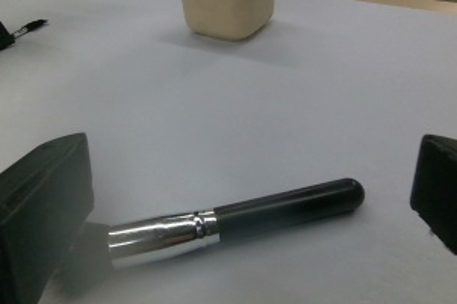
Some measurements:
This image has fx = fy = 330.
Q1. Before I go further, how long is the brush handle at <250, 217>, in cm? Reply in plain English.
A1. close to 7.6 cm

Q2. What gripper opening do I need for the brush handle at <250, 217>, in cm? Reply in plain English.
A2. Approximately 1.5 cm.

